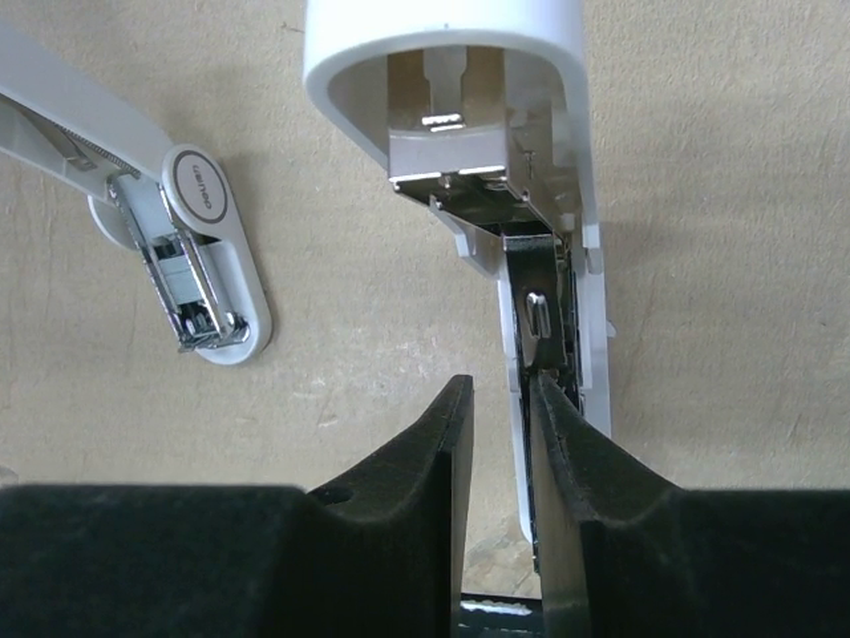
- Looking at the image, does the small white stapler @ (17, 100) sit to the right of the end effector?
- No
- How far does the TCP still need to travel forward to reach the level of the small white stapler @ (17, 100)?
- 2.9 centimetres more.
